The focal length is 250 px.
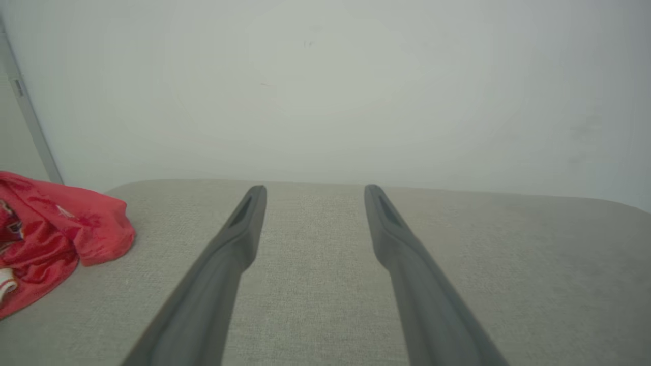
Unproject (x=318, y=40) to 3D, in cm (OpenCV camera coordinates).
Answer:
(-1.1, -29.6, 54.2)

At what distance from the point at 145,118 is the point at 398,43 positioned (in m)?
0.634

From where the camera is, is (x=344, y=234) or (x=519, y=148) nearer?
(x=344, y=234)

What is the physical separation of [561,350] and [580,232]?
0.847 ft

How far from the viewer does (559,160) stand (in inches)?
26.09

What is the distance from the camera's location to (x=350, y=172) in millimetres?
673

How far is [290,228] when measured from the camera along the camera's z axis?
1.111 feet

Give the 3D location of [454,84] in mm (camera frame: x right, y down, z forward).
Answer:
(313, -216, 581)

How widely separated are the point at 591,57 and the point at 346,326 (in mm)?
826

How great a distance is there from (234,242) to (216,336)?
2.5 centimetres

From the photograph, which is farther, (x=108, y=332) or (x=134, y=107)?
(x=134, y=107)

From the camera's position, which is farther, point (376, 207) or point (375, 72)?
point (375, 72)

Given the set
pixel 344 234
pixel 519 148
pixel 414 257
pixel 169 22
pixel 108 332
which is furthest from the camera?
pixel 519 148

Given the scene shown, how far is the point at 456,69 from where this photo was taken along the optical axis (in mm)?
568

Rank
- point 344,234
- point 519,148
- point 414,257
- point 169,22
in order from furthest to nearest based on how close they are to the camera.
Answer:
1. point 519,148
2. point 169,22
3. point 344,234
4. point 414,257

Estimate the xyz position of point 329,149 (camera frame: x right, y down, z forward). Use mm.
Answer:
(16, -66, 646)

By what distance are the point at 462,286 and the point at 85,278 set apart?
0.406 metres

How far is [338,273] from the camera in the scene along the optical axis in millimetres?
271

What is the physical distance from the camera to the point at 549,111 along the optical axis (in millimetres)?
607

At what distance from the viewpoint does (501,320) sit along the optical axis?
22.8cm

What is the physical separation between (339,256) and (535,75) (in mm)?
659

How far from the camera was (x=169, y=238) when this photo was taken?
31.2 cm

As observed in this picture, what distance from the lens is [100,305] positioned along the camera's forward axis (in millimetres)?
225
